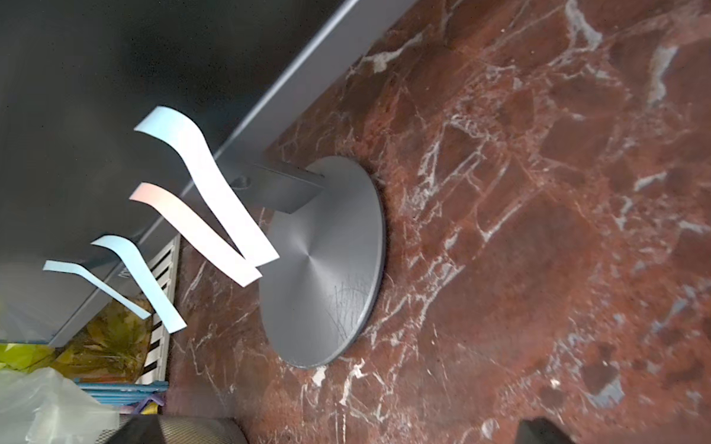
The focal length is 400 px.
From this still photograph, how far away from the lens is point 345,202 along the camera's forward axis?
1.240 ft

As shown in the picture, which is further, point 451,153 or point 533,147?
point 451,153

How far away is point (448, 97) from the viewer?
0.327 metres

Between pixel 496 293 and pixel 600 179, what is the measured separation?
8.7 centimetres

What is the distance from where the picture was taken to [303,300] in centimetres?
39.3

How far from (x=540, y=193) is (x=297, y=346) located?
251 mm

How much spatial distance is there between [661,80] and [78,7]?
10.47 inches

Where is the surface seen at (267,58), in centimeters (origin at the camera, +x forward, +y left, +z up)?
(13.0, 3.0, 5.1)

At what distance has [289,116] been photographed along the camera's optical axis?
0.152 m

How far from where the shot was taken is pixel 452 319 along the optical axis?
282mm

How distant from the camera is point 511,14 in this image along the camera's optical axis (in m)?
0.299

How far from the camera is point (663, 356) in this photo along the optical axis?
0.641 ft

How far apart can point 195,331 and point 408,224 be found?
43.3cm

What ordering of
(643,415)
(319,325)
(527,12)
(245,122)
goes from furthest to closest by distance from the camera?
(319,325), (527,12), (643,415), (245,122)

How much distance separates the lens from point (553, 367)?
0.751ft

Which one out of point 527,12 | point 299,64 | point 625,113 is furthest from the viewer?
point 527,12

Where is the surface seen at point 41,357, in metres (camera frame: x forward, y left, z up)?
(0.594, 0.482, -0.193)

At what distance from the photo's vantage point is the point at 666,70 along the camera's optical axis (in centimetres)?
21.8

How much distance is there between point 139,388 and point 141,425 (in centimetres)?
67.6

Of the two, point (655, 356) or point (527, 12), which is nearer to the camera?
point (655, 356)

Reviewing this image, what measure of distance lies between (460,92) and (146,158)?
0.240 meters

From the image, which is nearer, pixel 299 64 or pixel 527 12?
pixel 299 64

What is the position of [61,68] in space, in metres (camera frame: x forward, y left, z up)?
(0.124, 0.097, 0.047)
